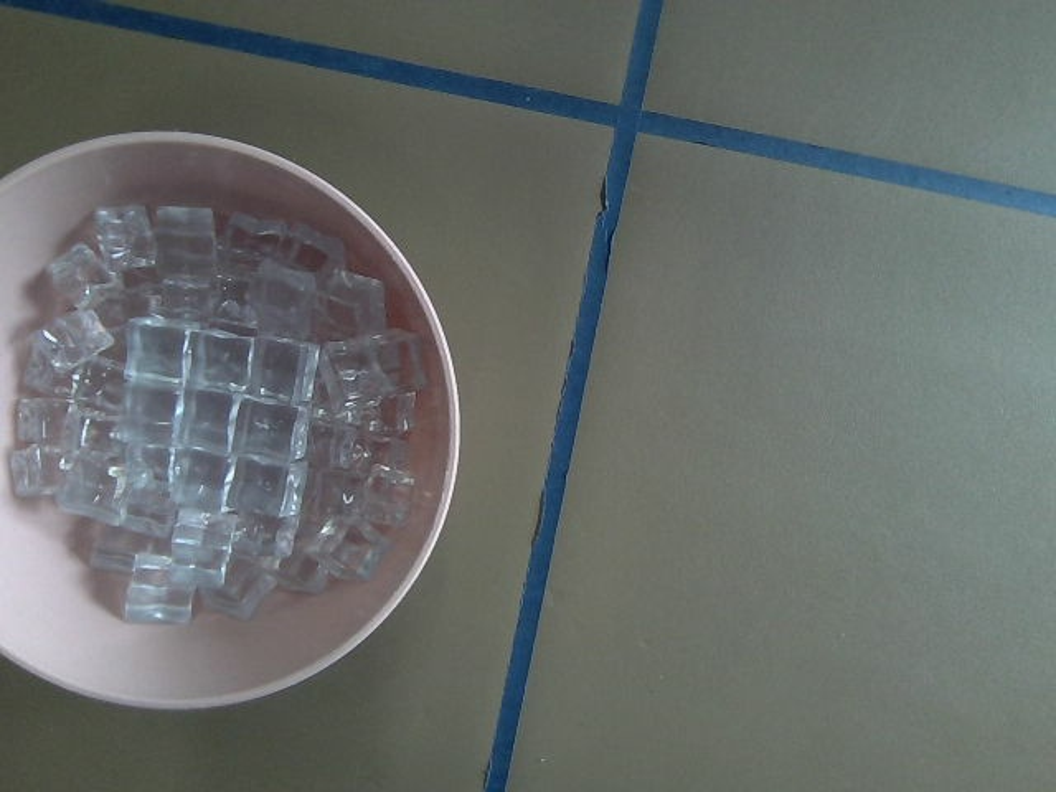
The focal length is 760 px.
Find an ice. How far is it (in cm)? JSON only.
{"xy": [281, 289], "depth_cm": 30.8}
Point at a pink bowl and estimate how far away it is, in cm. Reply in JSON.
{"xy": [63, 634], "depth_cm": 28.8}
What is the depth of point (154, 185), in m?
0.293
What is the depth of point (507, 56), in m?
0.353
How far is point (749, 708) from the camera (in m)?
0.373
